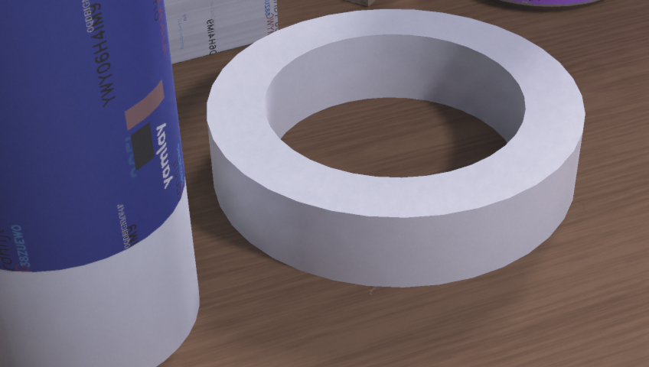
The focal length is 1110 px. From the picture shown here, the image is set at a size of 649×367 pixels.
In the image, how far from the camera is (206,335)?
0.923 ft

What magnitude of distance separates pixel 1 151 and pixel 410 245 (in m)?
0.110

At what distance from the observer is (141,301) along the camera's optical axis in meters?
0.259

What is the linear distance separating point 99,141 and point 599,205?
0.157 meters

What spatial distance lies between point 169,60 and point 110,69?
0.083 ft

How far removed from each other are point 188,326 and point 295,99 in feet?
0.321

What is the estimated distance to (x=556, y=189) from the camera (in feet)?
0.983

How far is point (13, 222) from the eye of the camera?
0.766 feet

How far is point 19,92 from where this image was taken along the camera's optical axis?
0.214 m

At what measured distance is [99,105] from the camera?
22.4cm

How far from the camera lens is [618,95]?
36.6cm

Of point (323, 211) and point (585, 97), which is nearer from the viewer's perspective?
point (323, 211)

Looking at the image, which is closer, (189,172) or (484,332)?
(484,332)

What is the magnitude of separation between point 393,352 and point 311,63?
0.365 feet

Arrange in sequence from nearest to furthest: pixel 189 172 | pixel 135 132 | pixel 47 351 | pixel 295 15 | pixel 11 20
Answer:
pixel 11 20
pixel 135 132
pixel 47 351
pixel 189 172
pixel 295 15

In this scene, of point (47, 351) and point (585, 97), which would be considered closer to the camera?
point (47, 351)

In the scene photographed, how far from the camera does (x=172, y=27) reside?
0.378m

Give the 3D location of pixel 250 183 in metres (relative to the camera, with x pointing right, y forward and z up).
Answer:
(-0.020, 0.295, 0.000)

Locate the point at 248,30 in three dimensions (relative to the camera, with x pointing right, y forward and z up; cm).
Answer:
(-2.7, 39.2, 5.4)

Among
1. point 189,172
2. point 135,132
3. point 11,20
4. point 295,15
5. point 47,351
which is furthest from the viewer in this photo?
point 295,15

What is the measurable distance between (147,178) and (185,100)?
0.422ft

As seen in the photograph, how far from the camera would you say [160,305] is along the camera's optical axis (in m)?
0.265

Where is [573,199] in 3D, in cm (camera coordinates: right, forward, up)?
(7.3, 32.2, -0.5)
